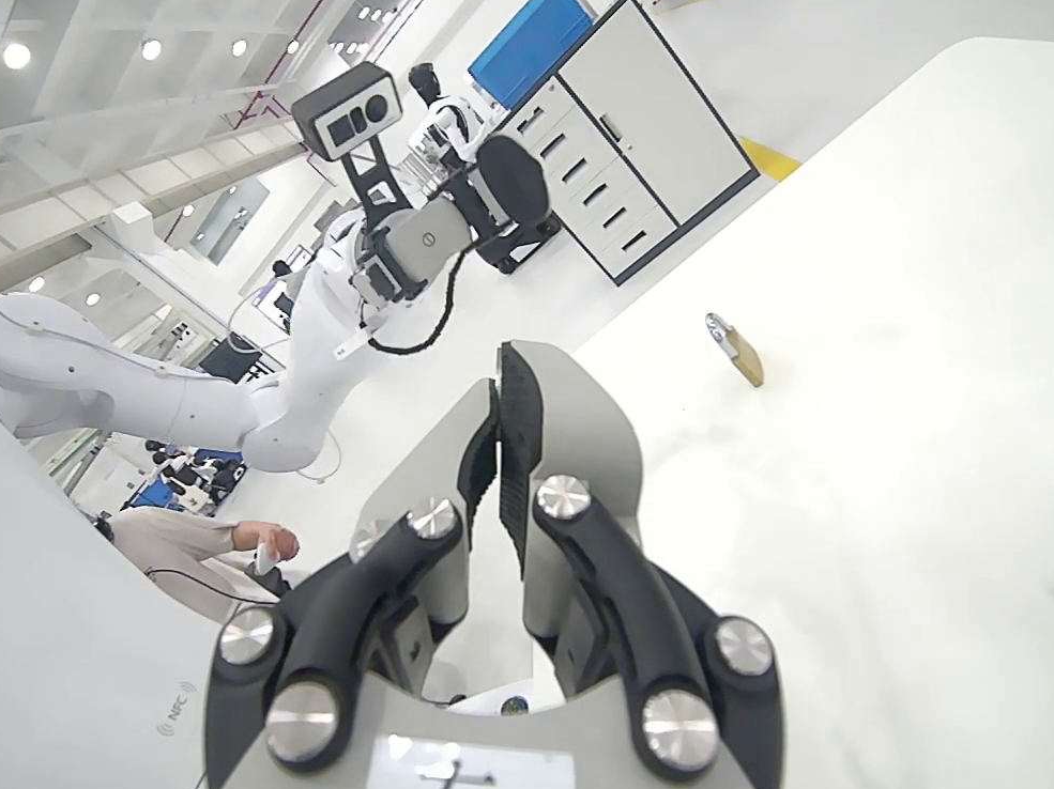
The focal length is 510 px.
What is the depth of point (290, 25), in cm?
599.1
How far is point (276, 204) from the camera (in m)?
5.842
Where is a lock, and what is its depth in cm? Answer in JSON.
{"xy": [734, 347], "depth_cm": 38.9}
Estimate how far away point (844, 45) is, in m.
2.348
